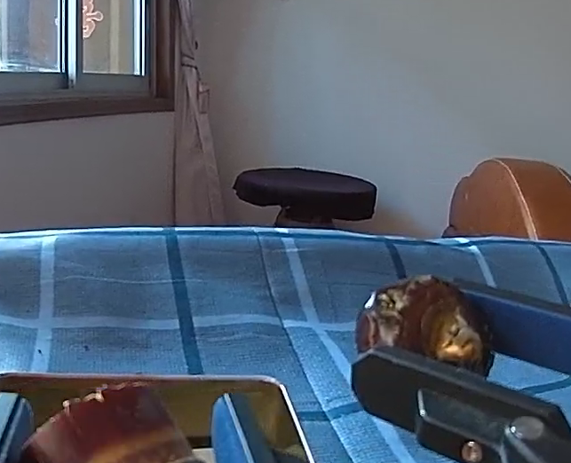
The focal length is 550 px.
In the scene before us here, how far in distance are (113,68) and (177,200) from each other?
0.705 meters

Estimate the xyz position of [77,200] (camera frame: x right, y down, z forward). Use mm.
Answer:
(-702, -110, 1751)

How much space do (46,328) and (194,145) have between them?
2.163 m

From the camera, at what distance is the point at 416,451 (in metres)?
0.291

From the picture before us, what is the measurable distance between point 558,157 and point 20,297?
2583mm

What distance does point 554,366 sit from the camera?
0.464ft

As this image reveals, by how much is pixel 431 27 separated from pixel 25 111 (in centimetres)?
186.6

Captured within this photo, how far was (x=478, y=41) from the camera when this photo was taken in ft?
7.742

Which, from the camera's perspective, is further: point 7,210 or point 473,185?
point 473,185

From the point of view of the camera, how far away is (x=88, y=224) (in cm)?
184.1

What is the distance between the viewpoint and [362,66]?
8.232ft

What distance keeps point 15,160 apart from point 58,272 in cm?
118.8

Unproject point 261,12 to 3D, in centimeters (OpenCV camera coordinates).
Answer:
(-6.6, -107.2, 253.8)

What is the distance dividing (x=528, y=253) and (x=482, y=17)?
84.89 inches

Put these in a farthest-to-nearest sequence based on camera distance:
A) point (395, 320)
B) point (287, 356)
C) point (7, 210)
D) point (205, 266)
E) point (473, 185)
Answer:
point (473, 185), point (7, 210), point (205, 266), point (287, 356), point (395, 320)

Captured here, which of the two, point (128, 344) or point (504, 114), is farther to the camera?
point (504, 114)

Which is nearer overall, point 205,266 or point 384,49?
point 205,266

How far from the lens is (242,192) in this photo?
2.204 meters

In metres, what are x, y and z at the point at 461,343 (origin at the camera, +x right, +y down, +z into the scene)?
(0.045, 0.026, 0.129)

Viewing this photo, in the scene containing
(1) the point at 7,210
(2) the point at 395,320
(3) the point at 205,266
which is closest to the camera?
(2) the point at 395,320

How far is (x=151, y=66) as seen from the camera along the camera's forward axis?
227.6cm

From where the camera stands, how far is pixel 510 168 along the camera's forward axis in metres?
1.564

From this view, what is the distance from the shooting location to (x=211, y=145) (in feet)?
8.248
